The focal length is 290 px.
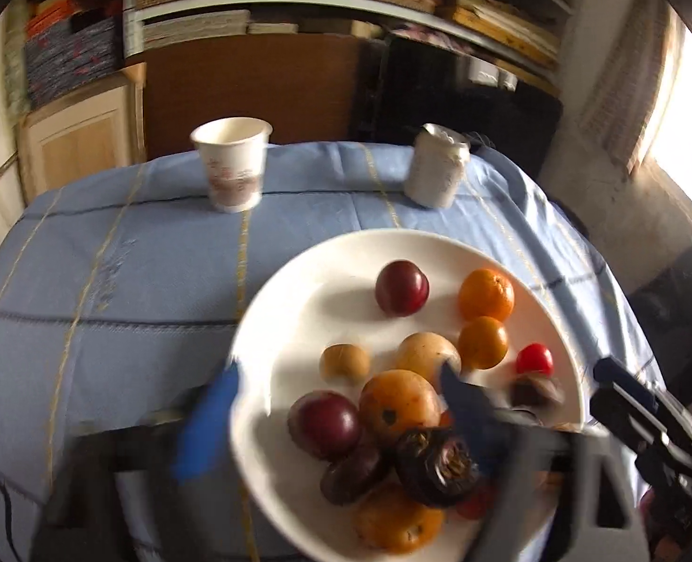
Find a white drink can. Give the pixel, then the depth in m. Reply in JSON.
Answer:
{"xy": [438, 169], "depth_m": 0.292}

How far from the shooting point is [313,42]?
747 mm

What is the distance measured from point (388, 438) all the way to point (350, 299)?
11.0 cm

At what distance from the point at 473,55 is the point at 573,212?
35.94 inches

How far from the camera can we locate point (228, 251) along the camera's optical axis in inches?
9.59

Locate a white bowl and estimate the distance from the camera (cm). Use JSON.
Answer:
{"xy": [305, 299], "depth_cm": 19.5}

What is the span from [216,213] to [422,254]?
0.679 ft

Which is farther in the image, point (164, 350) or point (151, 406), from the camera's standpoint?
point (164, 350)

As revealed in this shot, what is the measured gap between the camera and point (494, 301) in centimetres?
19.5

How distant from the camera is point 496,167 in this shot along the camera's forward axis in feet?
1.501

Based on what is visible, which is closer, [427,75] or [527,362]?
[527,362]

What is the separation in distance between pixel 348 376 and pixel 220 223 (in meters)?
0.196

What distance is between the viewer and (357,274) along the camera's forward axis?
0.737 ft

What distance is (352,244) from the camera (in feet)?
0.727

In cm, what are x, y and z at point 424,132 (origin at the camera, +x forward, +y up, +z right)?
(28.6, 16.7, 8.9)

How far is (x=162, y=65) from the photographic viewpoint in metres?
0.643

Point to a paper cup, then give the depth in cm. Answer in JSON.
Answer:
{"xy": [230, 163], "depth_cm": 23.2}

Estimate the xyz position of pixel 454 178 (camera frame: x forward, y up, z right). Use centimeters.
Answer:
(29.8, 11.6, 12.3)

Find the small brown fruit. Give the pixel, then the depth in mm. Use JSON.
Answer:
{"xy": [346, 363], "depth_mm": 168}

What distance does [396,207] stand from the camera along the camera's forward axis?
0.325 metres
